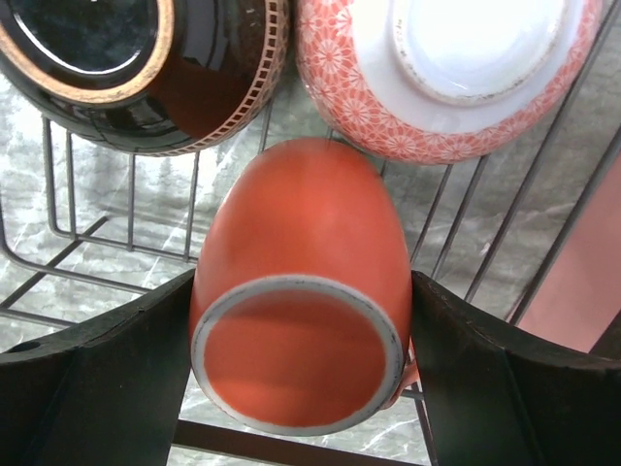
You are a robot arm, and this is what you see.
1. Estimate, in the real 3D scene, the distance from the spot at (545, 27) to the spot at (120, 337).
(a) 7.8 cm
(b) 13.7 cm
(c) 4.5 cm
(d) 24.0 cm
b
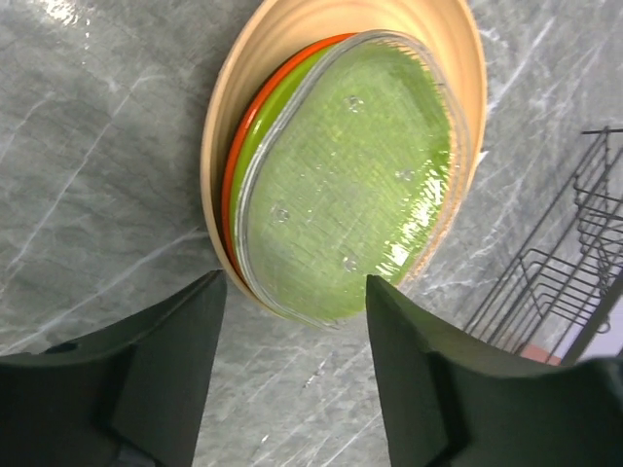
2. Estimate, in the real 3D scene, the distance from the spot at (592, 423) to the spot at (172, 38).
(a) 17.6 cm
(b) 12.0 cm
(c) 25.9 cm
a
